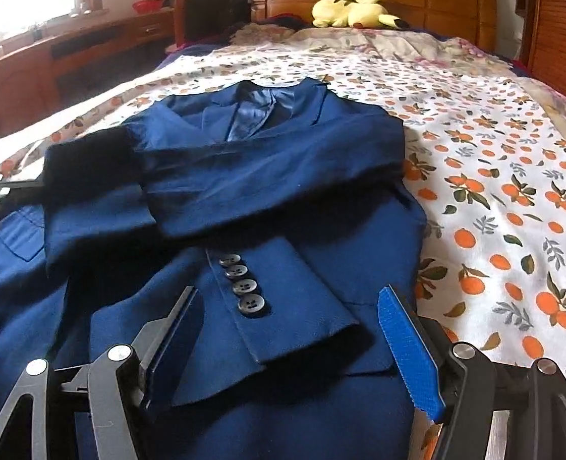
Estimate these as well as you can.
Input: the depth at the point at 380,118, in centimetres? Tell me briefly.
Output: The distance between the lens and the point at 380,118 is 36.8 centimetres.
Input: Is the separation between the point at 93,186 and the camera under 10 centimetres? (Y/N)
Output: N
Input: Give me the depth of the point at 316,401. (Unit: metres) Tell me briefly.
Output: From the viewpoint of this photo, the point at 316,401 is 0.122 metres away.
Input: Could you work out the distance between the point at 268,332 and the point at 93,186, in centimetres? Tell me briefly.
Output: The estimated distance from the point at 93,186 to the point at 268,332 is 18.8 centimetres.
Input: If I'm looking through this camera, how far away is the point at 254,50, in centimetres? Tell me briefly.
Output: From the lens, the point at 254,50 is about 112.7 centimetres away.
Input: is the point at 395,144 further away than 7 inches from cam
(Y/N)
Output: Y
